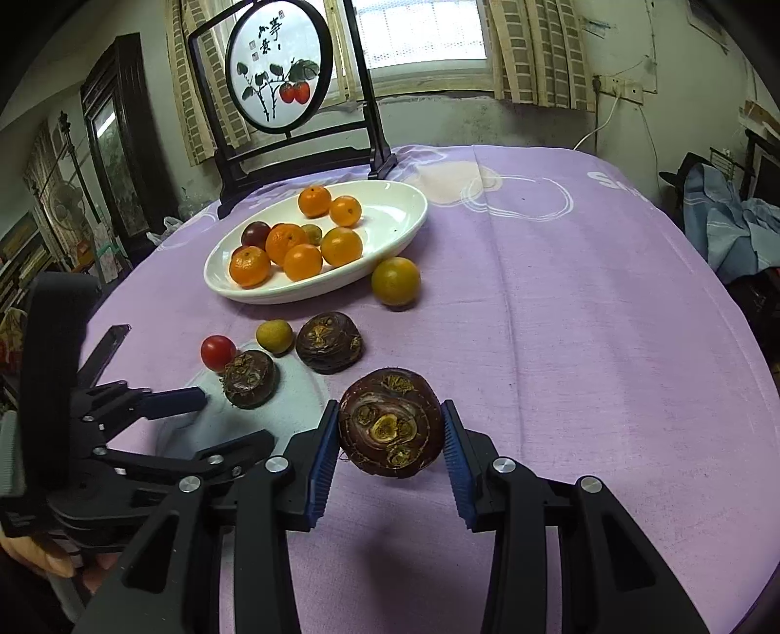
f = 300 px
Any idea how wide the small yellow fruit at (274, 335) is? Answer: Approximately 2.8 centimetres
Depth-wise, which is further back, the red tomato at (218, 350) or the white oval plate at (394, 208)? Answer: The white oval plate
